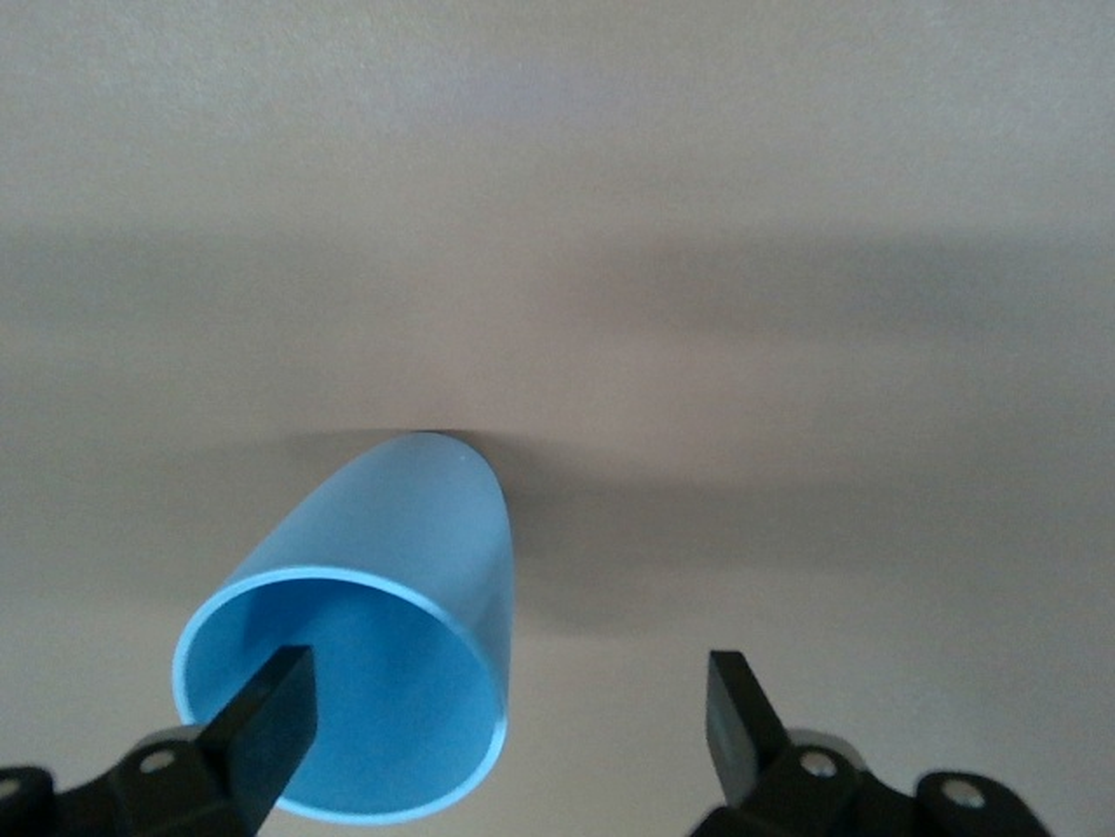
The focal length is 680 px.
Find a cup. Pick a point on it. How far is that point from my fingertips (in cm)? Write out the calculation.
Where the fingertips would meet: pixel (517, 666), depth: about 16.4 cm
Cup: pixel (385, 574), depth: about 14.5 cm
Ahead = object depth - fingertip depth = 14.5 - 16.4 = -1.9 cm
Right of the fingertips: about -2.7 cm
Down from the fingertips: about -2.7 cm
Straight-line distance = sqrt(ahead^2 + right^2 + down^2) = sqrt((-1.9)^2 + (-2.7)^2 + (-2.7)^2) = 4.3 cm
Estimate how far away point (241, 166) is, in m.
0.210
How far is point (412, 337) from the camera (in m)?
0.230
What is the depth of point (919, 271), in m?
0.217
